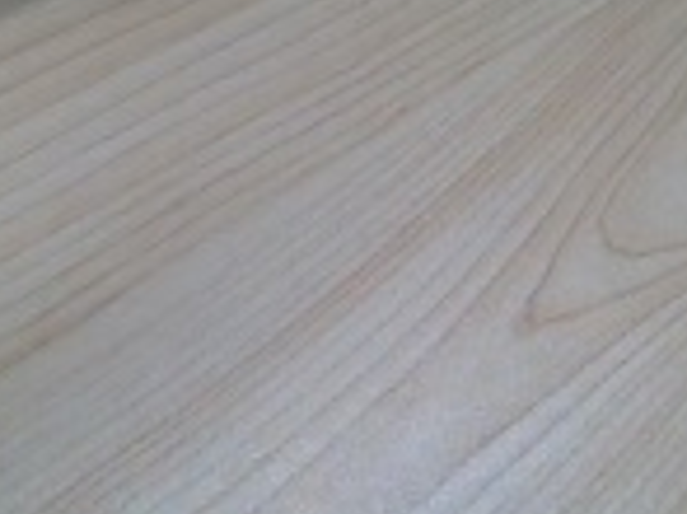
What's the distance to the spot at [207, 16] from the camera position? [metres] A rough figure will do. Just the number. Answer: 0.25
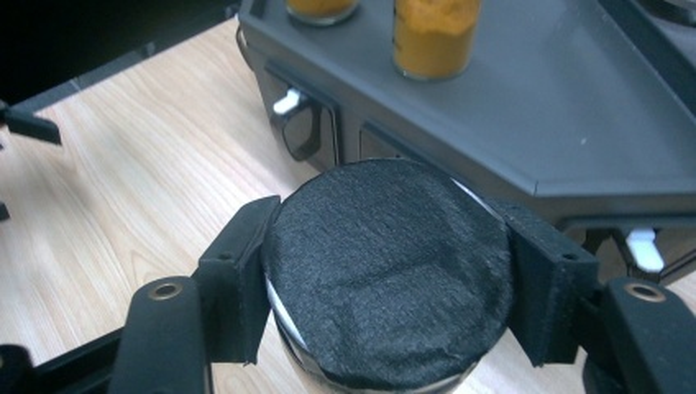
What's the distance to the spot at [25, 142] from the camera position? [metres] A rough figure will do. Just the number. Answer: 0.44
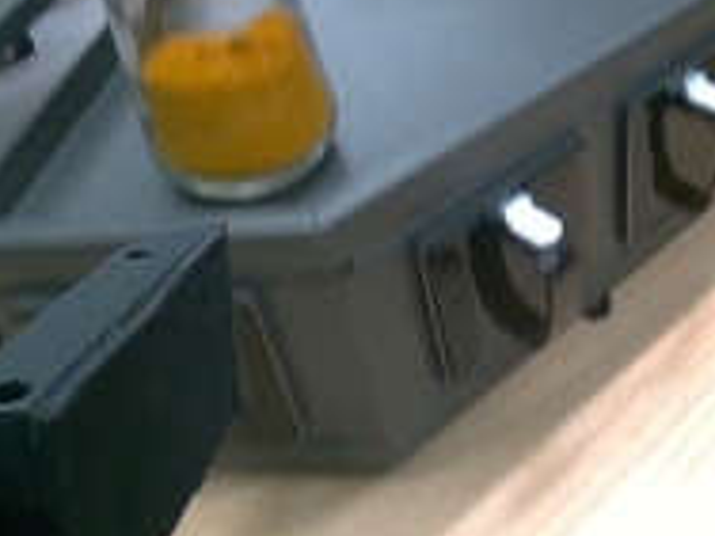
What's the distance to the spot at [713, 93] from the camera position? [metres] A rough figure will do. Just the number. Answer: 0.30
